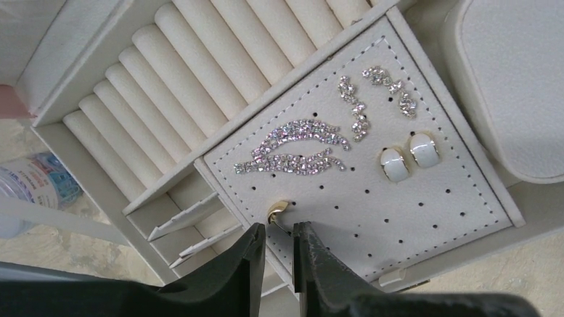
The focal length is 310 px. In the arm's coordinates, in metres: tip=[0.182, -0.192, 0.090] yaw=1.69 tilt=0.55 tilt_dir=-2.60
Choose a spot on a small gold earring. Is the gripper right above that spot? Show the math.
Small gold earring: pixel (279, 210)
Going straight down, the gripper lands at: (285, 226)
Error right in the image ≈ -0.002 m
Error up in the image ≈ 0.009 m
Image right, in the arm's axes = (cos(yaw), sin(yaw)) = (cos(1.69), sin(1.69)) = (-0.119, 0.993)
Image up, in the arm's axes = (-sin(yaw), cos(yaw)) = (-0.993, -0.119)
Move = error right × image right + error up × image up = -0.002 × (-0.119, 0.993) + 0.009 × (-0.993, -0.119) = (-0.009, -0.003) m
Target = tip + move = (0.182, -0.192) + (-0.009, -0.003) = (0.173, -0.195) m
Length of the move = √((-0.009)² + (-0.003)²) = 0.009 m
Lined up (within 0.02 m)? 0.009 < 0.02, so yes
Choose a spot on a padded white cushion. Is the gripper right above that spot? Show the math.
Padded white cushion: pixel (532, 87)
Going straight down, the gripper lands at: (285, 226)
Error right in the image ≈ 0.087 m
Error up in the image ≈ 0.068 m
Image right, in the arm's axes = (cos(yaw), sin(yaw)) = (cos(1.69), sin(1.69)) = (-0.119, 0.993)
Image up, in the arm's axes = (-sin(yaw), cos(yaw)) = (-0.993, -0.119)
Move = error right × image right + error up × image up = 0.087 × (-0.119, 0.993) + 0.068 × (-0.993, -0.119) = (-0.078, 0.078) m
Target = tip + move = (0.182, -0.192) + (-0.078, 0.078) = (0.104, -0.114) m
Length of the move = √((-0.078)² + 0.078²) = 0.110 m
Lined up (within 0.02 m)? 0.110 ≥ 0.02, so no
